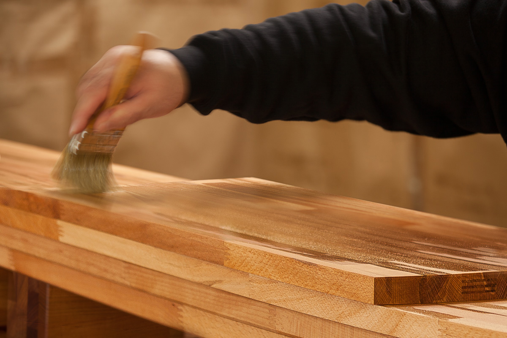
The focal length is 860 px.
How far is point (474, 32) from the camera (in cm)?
104.5
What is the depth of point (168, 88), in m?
0.978
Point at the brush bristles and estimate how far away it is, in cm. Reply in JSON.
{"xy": [84, 171], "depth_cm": 101.9}
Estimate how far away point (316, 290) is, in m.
0.762
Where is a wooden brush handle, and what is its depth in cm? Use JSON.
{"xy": [124, 73], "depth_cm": 92.9}
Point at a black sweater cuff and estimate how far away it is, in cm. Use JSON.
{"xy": [195, 71], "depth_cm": 99.9}
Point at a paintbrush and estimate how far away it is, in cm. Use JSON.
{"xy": [98, 145], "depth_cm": 101.3}
